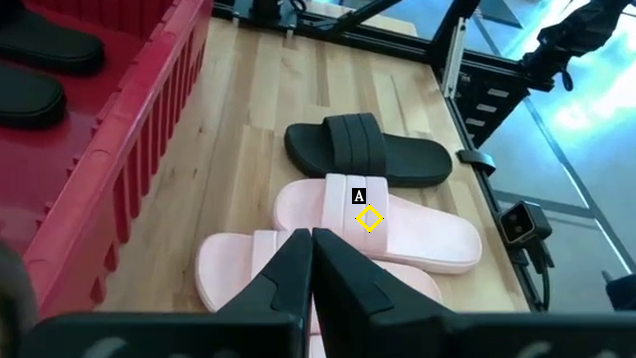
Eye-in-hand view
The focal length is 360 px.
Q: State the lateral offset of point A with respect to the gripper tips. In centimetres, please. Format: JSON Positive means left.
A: {"left_cm": -8.4}
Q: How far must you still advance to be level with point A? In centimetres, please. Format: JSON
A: {"estimate_cm": 25.6}
